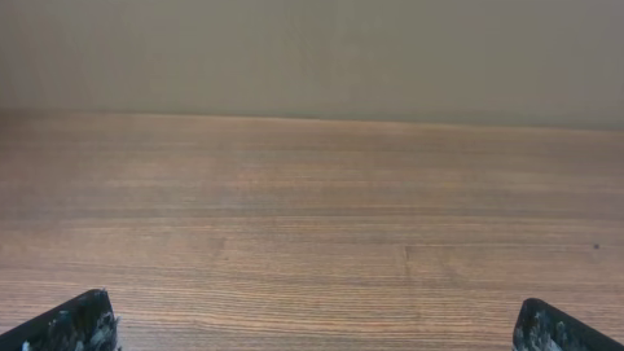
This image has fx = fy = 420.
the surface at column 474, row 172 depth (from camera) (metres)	0.496
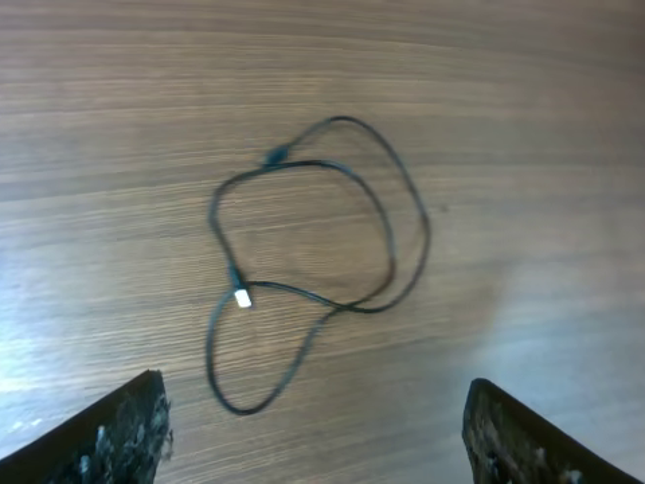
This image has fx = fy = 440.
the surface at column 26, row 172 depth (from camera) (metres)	0.309
